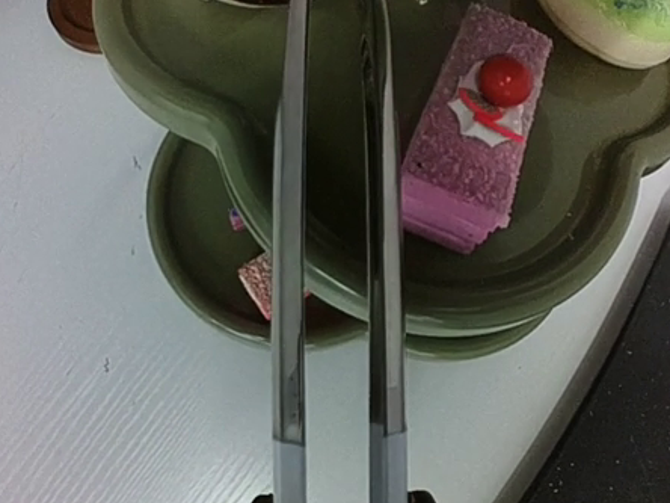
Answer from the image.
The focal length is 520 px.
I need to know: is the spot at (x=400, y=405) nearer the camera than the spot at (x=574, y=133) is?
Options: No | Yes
Yes
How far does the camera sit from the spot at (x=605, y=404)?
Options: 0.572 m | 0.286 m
0.286 m
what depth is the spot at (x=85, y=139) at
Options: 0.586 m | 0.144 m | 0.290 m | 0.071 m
0.290 m
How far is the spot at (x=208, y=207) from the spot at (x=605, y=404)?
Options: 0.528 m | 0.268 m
0.268 m
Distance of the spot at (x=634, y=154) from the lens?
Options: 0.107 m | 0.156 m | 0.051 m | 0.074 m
0.156 m
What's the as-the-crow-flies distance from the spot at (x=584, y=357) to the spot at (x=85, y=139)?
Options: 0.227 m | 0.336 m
0.336 m
